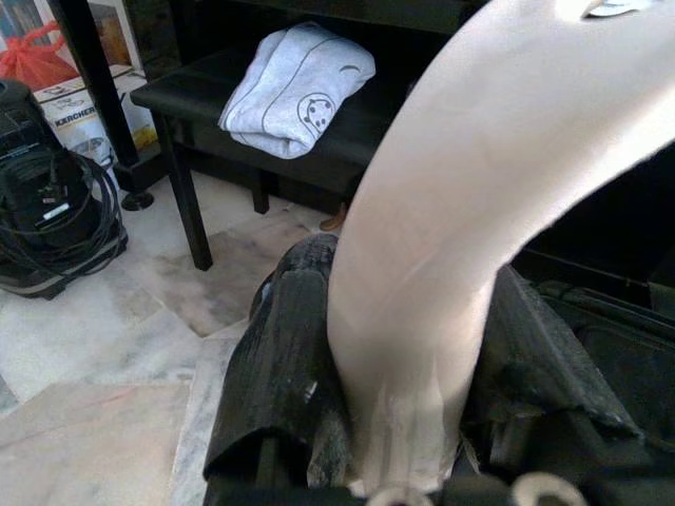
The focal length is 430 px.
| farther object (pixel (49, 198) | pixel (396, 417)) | pixel (49, 198) |
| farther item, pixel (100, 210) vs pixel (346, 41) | pixel (100, 210) |
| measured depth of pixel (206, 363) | 857 mm |
